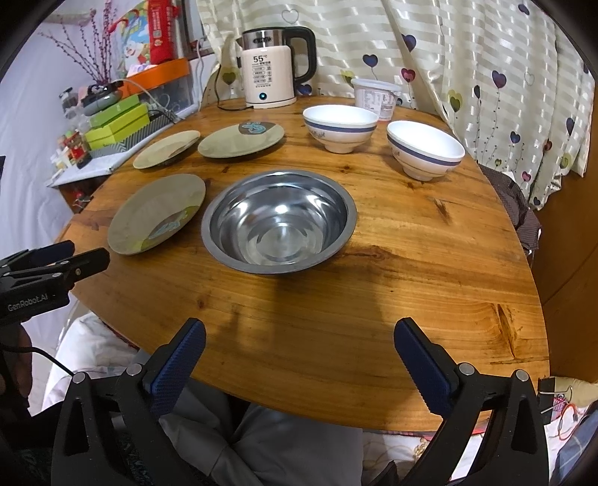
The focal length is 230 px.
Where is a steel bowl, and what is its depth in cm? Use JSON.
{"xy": [279, 220], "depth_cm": 22.6}
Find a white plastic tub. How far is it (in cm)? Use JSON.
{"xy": [376, 95], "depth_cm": 37.9}
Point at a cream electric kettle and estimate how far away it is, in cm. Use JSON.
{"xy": [267, 69], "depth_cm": 43.7}
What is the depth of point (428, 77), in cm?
40.7
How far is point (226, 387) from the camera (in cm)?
13.5
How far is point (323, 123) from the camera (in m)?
0.266
